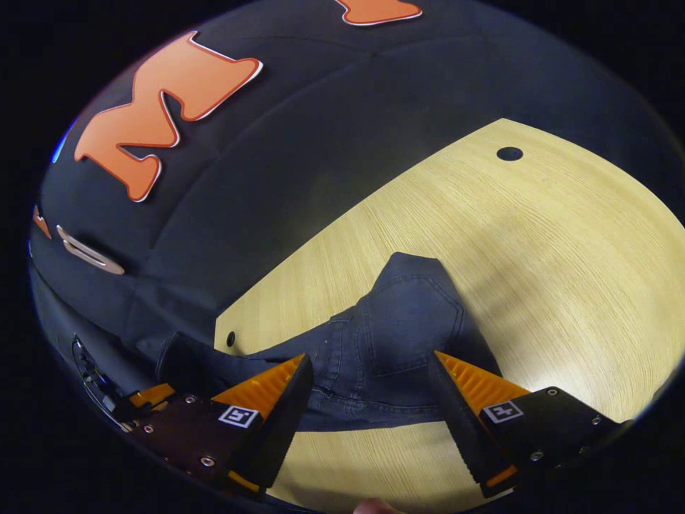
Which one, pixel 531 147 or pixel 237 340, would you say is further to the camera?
pixel 237 340

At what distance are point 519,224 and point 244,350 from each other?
25.44 inches

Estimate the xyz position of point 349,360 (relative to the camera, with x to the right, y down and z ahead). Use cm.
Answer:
(0.6, 15.0, 26.5)

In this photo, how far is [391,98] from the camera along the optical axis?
0.308 metres

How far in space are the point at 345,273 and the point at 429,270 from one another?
0.199 meters

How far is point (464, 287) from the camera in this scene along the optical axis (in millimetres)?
258

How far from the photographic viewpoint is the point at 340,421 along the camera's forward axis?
9.34 inches

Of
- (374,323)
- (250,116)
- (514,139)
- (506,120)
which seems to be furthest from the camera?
(506,120)

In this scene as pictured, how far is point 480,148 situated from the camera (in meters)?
0.369

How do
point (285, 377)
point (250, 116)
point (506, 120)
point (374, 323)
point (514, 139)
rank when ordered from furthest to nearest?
1. point (506, 120)
2. point (514, 139)
3. point (250, 116)
4. point (374, 323)
5. point (285, 377)

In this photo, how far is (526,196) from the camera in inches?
9.98

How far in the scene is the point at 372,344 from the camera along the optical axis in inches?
9.33

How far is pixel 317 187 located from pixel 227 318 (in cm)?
54.6

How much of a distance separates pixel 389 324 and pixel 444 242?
171 millimetres

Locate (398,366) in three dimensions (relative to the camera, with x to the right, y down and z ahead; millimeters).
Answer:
(53, 124, 198)

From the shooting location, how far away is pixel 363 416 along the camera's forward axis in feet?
0.666

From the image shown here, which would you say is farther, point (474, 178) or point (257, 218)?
point (257, 218)

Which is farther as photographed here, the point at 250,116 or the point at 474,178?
the point at 474,178

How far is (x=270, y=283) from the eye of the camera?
57.4cm

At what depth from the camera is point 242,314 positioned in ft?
1.940

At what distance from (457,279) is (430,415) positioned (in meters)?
0.193

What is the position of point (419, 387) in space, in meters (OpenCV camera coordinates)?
(0.069, 0.140, 0.174)

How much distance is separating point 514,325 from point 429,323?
0.355ft
